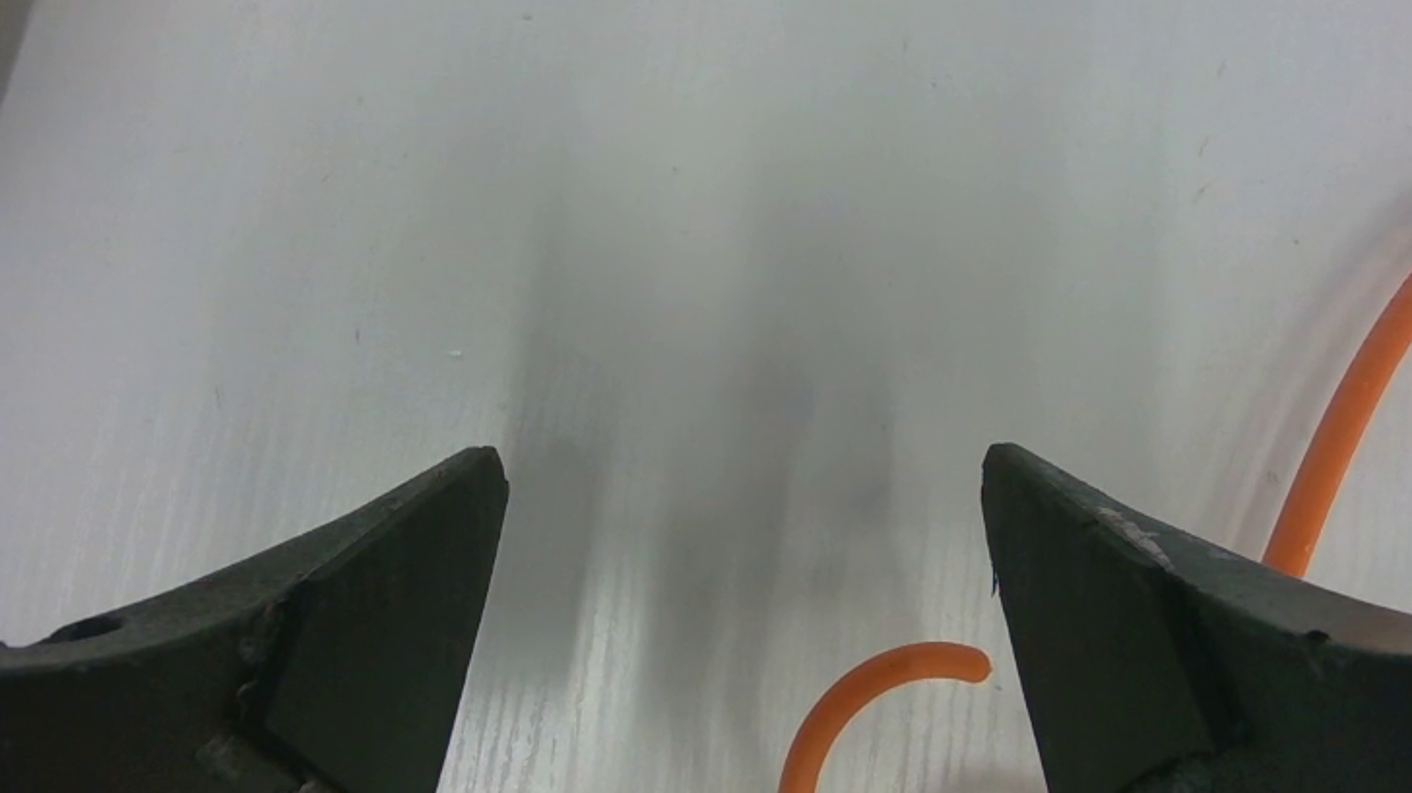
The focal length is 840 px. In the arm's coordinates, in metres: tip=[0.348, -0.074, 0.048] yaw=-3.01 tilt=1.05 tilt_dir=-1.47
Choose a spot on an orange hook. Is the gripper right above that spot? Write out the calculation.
Orange hook: at (877, 689)
Going straight down, the gripper lands at: (732, 473)
Error right in the image ≈ 0.030 m
Error up in the image ≈ -0.046 m
Image right, in the arm's axes = (cos(yaw), sin(yaw)) = (cos(-3.01), sin(-3.01)) = (-0.991, -0.131)
Image up, in the arm's axes = (-sin(yaw), cos(yaw)) = (0.131, -0.991)
Move = error right * image right + error up * image up = 0.030 * (-0.991, -0.131) + (-0.046) * (0.131, -0.991) = (-0.036, 0.042) m
Target = tip + move = (0.348, -0.074) + (-0.036, 0.042) = (0.312, -0.032) m
Length of the move = sqrt((-0.036)^2 + 0.042^2) = 0.055 m
Lined up (within 0.02 m)? 0.055 >= 0.02, so no
